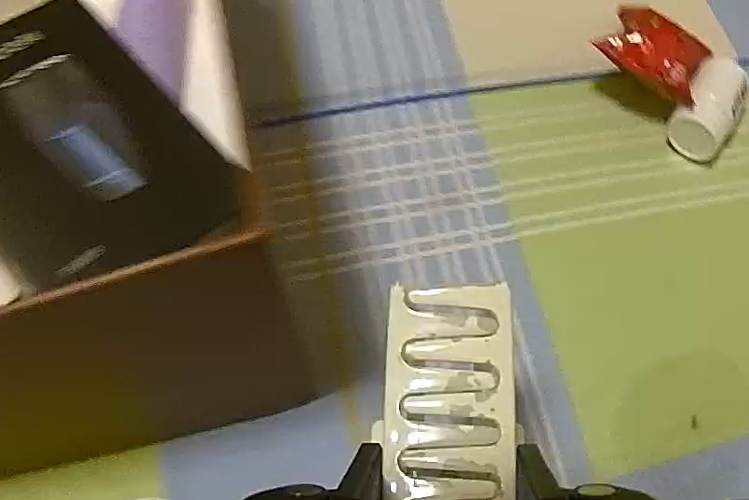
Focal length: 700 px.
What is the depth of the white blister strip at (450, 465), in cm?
13.9
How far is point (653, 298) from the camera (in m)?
0.263
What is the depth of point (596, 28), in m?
0.320
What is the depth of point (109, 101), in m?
0.208
